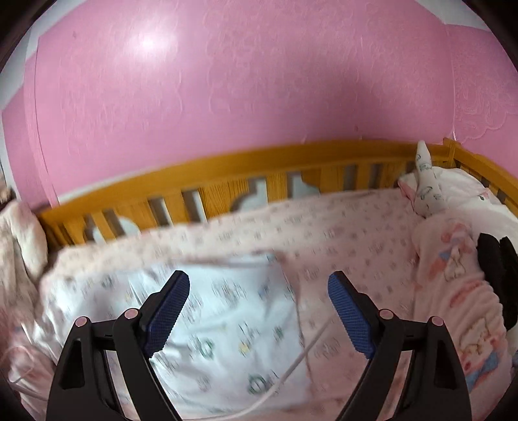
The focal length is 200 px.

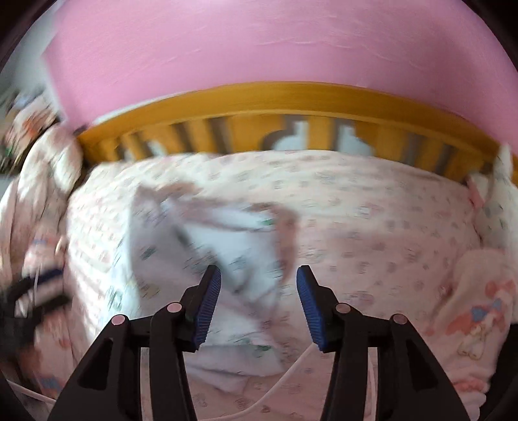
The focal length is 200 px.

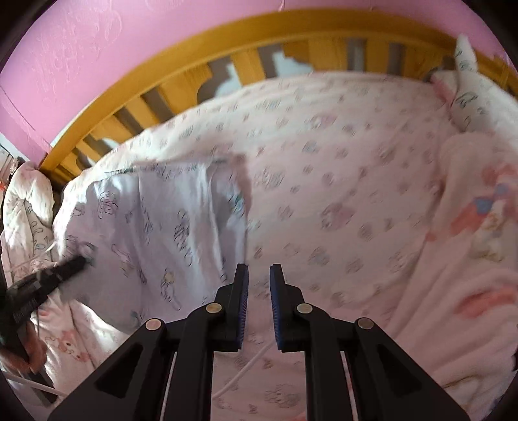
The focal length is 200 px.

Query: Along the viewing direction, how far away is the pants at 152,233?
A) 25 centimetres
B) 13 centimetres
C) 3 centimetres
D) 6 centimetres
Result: A
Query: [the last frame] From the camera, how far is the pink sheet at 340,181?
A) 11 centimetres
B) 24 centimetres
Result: B
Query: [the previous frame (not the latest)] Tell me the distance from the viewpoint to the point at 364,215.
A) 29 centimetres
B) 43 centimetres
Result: A
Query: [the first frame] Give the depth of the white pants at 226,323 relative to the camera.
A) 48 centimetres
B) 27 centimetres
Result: B
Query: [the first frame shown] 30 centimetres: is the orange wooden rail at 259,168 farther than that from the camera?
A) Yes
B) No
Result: A
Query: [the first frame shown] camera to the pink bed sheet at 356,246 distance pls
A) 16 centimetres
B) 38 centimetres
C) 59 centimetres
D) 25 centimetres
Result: B
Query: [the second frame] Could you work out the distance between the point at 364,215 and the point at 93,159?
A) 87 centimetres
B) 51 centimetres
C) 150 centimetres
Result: A
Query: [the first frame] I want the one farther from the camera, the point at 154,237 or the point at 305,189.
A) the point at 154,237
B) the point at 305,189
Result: B
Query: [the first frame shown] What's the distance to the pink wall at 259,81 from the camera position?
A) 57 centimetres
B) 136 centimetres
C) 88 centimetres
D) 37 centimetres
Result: D
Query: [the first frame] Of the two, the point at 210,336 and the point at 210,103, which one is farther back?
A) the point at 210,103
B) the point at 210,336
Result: A
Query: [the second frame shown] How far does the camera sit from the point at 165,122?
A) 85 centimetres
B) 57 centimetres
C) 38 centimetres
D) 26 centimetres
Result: C
